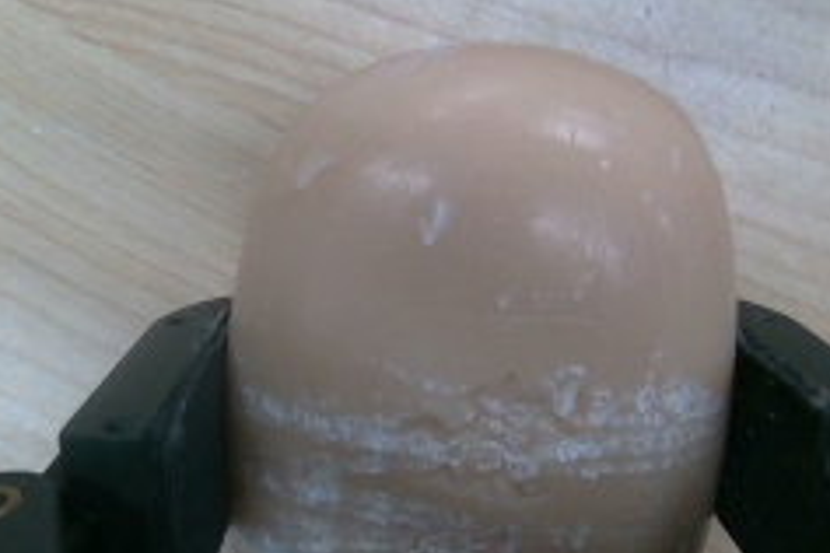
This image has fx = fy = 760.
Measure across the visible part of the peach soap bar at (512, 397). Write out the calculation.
Actual size: about 5.4 cm
Endpoints: (232, 397), (726, 397)
Size in pixels = 726 - 232 = 494 px
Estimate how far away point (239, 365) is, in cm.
8.5
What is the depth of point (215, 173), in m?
0.114
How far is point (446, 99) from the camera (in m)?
0.076
